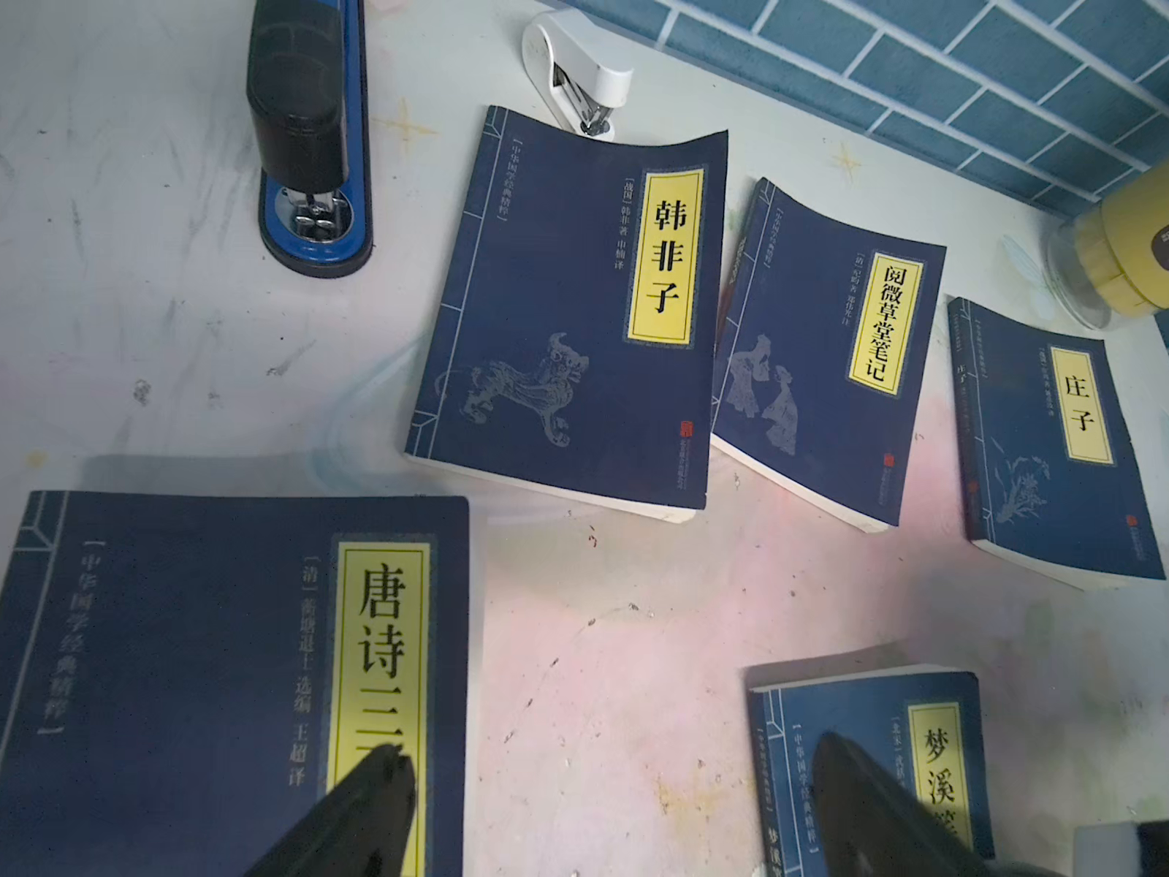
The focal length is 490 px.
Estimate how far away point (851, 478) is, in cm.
27.3
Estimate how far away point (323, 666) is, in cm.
14.6
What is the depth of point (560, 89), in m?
0.268
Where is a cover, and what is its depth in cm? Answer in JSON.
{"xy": [825, 333], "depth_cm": 29.6}
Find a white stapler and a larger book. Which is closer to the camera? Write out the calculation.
White stapler: pixel (576, 65), depth ≈ 24.9 cm
Larger book: pixel (562, 403), depth ≈ 22.1 cm
Depths: 22.1 < 24.9
Closer: larger book
